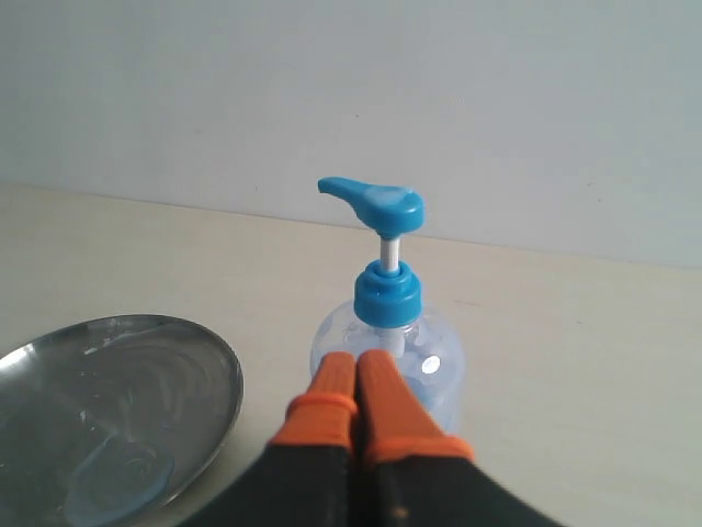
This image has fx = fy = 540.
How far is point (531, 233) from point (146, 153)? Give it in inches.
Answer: Around 22.3 in.
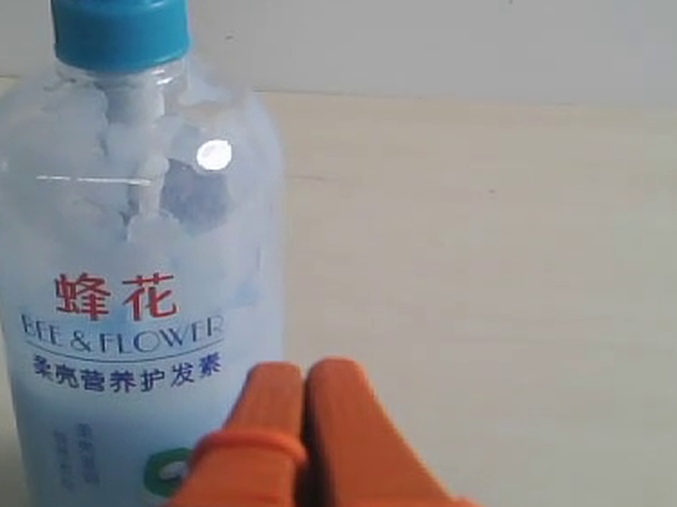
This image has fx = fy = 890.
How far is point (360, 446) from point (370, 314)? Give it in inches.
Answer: Around 14.7 in.
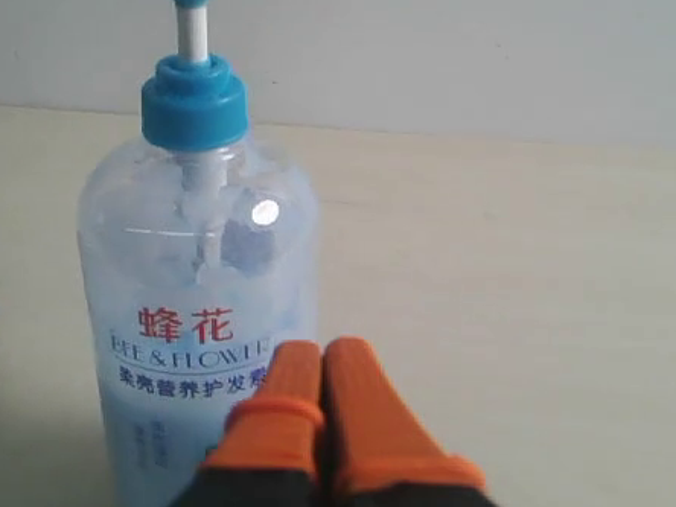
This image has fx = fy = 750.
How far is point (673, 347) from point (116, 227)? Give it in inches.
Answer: Around 14.2 in.
